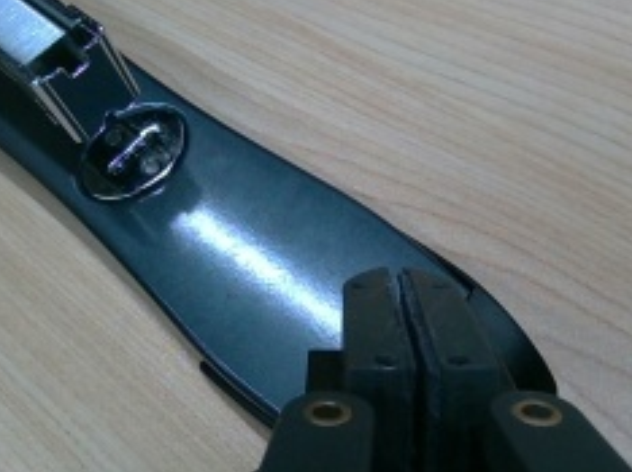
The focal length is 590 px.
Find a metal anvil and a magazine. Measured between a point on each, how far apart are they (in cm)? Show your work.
Metal anvil: pixel (133, 146), depth: about 14.0 cm
Magazine: pixel (6, 17), depth: about 12.4 cm
Offset across the image: about 3.3 cm
Depth offset = 14.0 - 12.4 = 1.6 cm
Straight-line distance = sqrt(offset across the image^2 + depth offset^2) = sqrt(3.3^2 + 1.6^2) = 3.7 cm
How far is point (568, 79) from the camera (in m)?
0.156
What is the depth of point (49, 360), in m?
0.137
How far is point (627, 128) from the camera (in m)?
0.148
